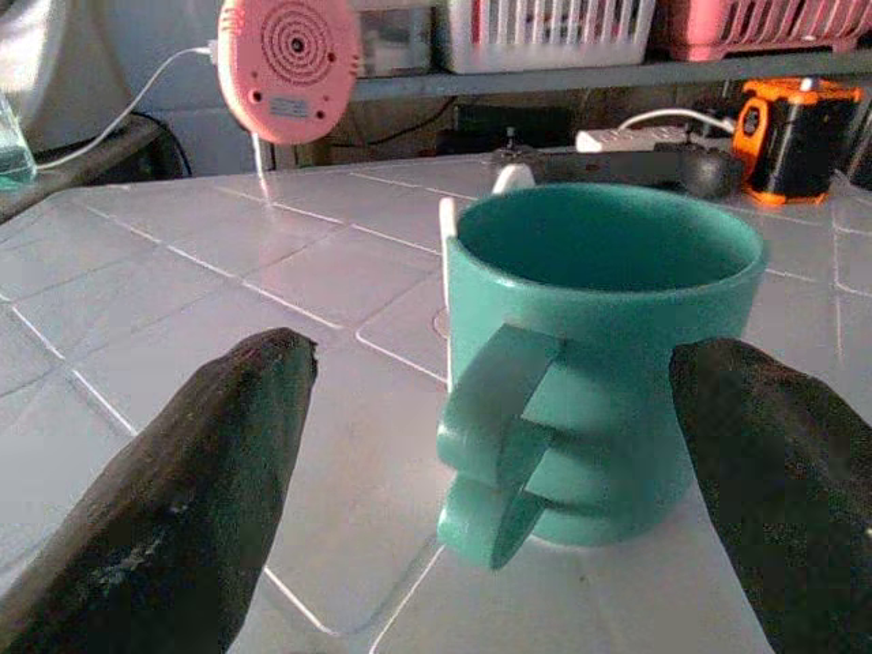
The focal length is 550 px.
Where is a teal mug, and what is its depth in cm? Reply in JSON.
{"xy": [600, 368], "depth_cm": 12.8}
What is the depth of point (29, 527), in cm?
18.6
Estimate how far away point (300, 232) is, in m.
0.427
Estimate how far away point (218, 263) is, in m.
0.378
